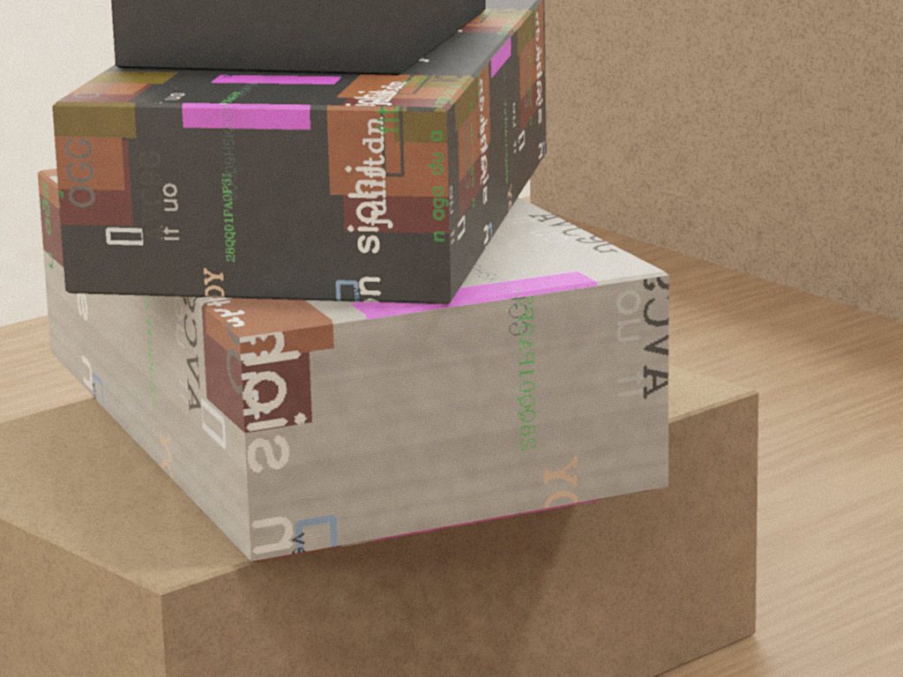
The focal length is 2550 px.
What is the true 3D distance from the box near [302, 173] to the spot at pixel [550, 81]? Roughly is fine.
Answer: 22 inches
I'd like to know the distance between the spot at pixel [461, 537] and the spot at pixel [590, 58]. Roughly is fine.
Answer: 20 inches
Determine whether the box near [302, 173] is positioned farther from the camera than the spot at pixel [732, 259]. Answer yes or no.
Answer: no
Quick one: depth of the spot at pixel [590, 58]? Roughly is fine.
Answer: 42 inches
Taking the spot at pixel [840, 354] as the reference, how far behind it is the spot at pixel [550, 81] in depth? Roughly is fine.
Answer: 7 inches
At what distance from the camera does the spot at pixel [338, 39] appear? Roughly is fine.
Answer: 22 inches
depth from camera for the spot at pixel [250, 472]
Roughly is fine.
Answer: 21 inches
